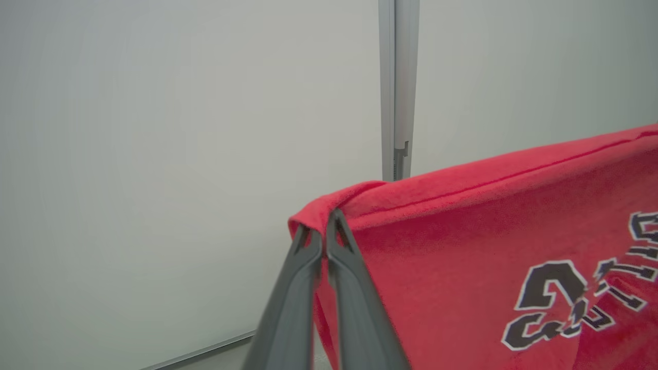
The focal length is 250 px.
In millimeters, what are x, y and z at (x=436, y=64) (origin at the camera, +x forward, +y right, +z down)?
(475, 205, -248)

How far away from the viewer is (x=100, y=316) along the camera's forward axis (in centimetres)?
47.6

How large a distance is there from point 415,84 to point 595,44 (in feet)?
1.792

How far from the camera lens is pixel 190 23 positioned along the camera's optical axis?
323 millimetres

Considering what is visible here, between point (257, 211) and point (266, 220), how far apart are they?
0.093 feet

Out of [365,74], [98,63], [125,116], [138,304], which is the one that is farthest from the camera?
[138,304]

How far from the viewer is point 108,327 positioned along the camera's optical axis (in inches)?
19.43

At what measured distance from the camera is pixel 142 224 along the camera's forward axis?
42.4 cm

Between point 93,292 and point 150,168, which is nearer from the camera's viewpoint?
point 150,168

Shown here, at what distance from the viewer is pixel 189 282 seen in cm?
51.4

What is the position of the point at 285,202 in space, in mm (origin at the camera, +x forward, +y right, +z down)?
(503, -88, 17)

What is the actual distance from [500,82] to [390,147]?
0.295 m

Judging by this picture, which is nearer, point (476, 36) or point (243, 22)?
point (243, 22)

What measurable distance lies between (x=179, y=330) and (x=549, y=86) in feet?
3.489

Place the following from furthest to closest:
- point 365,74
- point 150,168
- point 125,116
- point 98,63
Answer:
point 365,74, point 150,168, point 125,116, point 98,63

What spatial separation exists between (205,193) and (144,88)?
181 millimetres

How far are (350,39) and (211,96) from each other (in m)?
0.237

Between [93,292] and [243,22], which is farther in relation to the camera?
[93,292]

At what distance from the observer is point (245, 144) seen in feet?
1.390

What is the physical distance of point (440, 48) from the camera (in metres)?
0.463

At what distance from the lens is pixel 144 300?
0.495 m

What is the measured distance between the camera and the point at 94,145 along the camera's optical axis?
34.7 cm

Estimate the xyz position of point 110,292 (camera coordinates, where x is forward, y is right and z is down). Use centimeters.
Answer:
(46.0, -41.5, 18.8)
